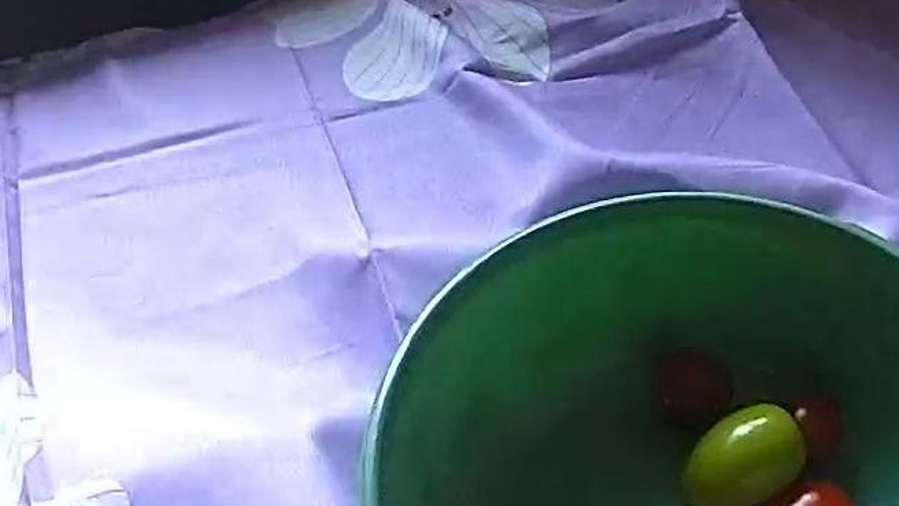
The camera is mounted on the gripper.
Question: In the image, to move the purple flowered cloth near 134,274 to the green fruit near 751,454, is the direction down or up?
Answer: Down

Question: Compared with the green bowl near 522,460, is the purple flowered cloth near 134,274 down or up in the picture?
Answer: Up

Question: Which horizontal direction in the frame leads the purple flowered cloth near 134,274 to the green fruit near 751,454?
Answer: Right

